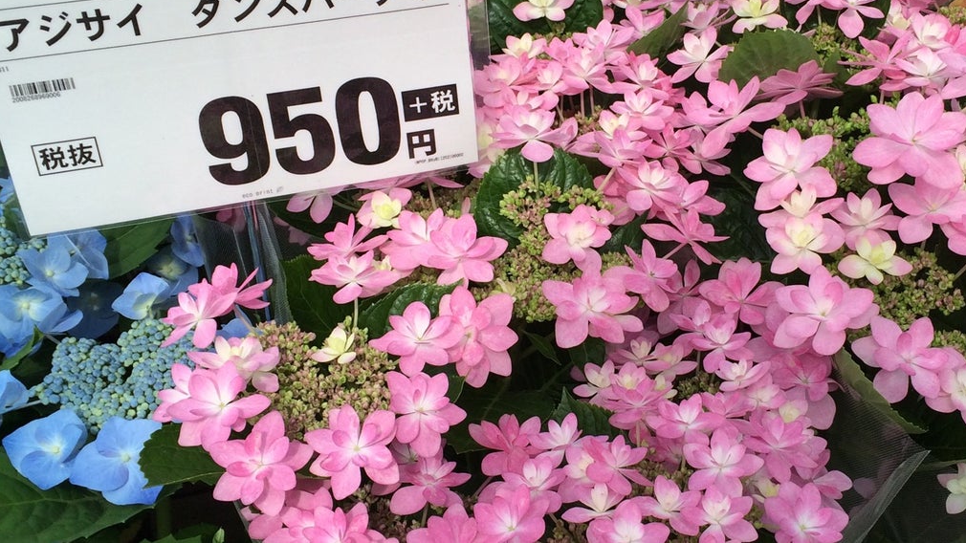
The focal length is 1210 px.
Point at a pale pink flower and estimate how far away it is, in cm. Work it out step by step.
Location: (213, 406)
Edges: (178, 432), (245, 384)
Size in pixels = sqrt((245 - 178)^2 + (432 - 384)^2) = 82 px
Actual size ≈ 3.0 cm
Distance from the camera = focal length * actual size / size in pixels = 1210 * 3.0 / 82 = 44.3 cm
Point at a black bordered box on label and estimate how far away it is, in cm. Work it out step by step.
Location: (67, 155)
Edges: (33, 159), (100, 153)
Size in pixels = sqrt((100 - 33)^2 + (159 - 153)^2) = 67 px
Actual size ≈ 2.7 cm
Distance from the camera = focal length * actual size / size in pixels = 1210 * 2.7 / 67 = 48.8 cm
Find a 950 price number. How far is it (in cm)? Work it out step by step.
Location: (296, 125)
Edges: (204, 143), (396, 117)
Size in pixels = sqrt((396 - 204)^2 + (143 - 117)^2) = 194 px
Actual size ≈ 8.2 cm
Distance from the camera = focal length * actual size / size in pixels = 1210 * 8.2 / 194 = 51.1 cm
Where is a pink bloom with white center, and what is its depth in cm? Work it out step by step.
Location: (913, 141)
Edges: (856, 146), (965, 140)
Size in pixels = sqrt((965 - 856)^2 + (146 - 140)^2) = 109 px
Actual size ≈ 4.5 cm
Distance from the camera = focal length * actual size / size in pixels = 1210 * 4.5 / 109 = 50.0 cm
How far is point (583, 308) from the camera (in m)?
0.490
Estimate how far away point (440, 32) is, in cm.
51.1
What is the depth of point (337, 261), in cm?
50.1
